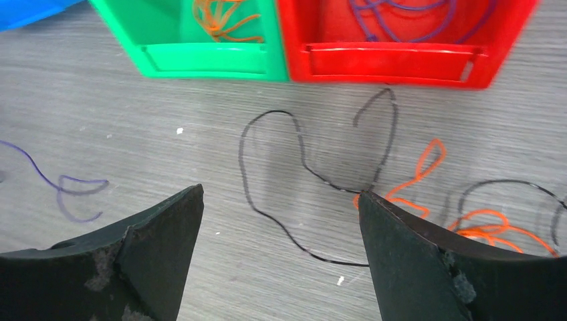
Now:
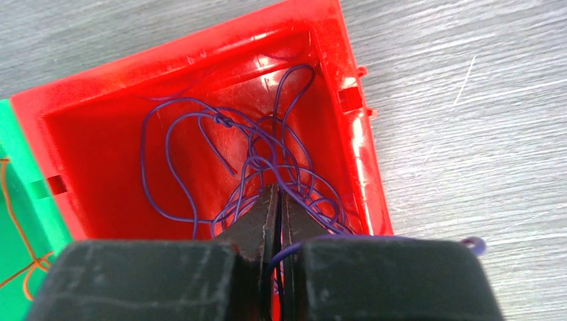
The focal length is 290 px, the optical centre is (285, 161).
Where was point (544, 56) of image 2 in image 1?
out of view
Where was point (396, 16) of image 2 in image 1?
out of view
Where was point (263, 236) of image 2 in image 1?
on the gripper
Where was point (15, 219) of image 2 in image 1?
out of view
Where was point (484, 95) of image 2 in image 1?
out of view
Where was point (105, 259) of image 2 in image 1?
on the gripper
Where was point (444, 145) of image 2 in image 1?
out of view
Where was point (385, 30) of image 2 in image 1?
out of view
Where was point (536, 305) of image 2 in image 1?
out of view
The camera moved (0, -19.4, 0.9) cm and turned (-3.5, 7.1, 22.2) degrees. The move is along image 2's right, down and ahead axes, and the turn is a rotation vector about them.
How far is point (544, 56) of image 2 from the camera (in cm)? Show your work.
In image 1: out of view, so can't triangulate
Estimated depth: about 15.4 cm
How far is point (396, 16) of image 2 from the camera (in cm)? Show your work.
In image 1: out of view, so can't triangulate
Estimated depth: about 15.6 cm
